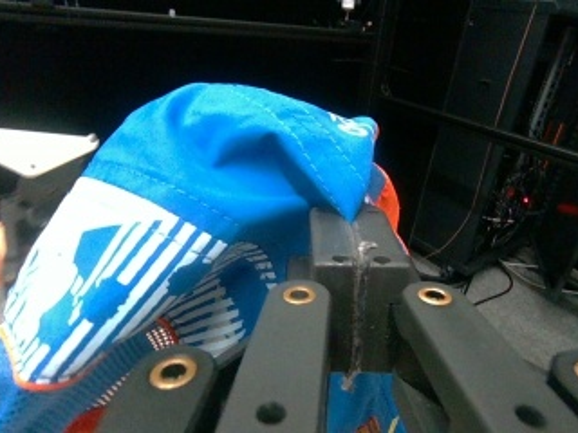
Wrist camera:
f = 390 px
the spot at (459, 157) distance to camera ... 1.52 m.
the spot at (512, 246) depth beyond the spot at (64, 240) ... 1.82 m.
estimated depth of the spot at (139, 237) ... 0.10 m.
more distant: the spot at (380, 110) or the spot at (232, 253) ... The spot at (380, 110).
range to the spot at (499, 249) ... 1.88 m.
